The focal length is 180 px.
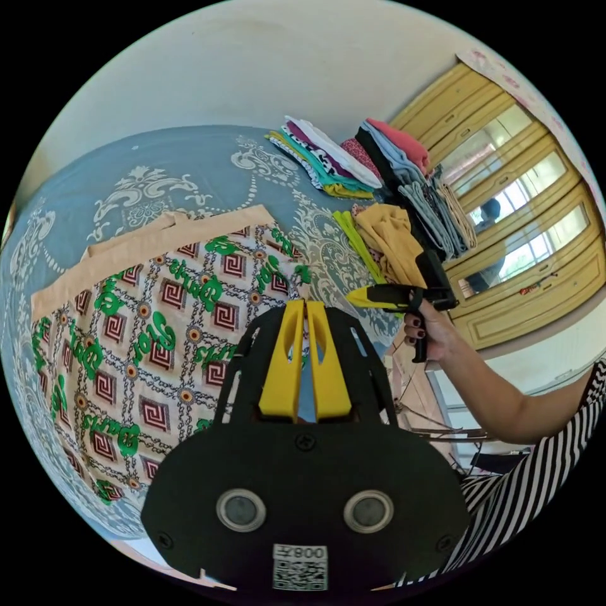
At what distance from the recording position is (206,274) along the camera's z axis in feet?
1.014

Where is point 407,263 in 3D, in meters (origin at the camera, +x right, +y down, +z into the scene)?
(0.356, -0.154, 0.542)

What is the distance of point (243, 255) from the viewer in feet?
1.141

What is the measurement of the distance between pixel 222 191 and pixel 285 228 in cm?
21.7

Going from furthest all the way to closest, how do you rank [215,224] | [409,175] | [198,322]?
[409,175] > [215,224] > [198,322]

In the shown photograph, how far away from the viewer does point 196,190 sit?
36.7 centimetres

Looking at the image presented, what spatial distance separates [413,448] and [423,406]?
2254 millimetres

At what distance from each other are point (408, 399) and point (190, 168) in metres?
2.197

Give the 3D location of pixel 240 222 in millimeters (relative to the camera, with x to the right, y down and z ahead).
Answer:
(-154, -206, 383)

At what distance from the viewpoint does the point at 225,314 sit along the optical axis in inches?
12.02

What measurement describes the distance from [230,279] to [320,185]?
1.815 feet

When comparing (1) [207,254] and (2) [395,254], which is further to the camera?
(2) [395,254]

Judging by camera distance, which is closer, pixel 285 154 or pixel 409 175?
pixel 285 154

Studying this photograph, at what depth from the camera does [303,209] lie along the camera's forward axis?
526 millimetres

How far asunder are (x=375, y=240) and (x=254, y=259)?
0.393 meters

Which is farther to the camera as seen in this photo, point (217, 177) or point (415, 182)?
point (415, 182)

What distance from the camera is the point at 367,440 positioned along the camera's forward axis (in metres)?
0.046

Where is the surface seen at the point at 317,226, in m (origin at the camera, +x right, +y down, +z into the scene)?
(0.040, -0.258, 0.524)

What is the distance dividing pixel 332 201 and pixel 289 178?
0.193 m

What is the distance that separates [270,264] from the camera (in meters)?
0.377

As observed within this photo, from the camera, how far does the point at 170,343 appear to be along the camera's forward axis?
242mm

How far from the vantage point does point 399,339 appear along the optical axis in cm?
161.5

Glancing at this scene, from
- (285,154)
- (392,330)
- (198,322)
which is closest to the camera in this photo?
(198,322)
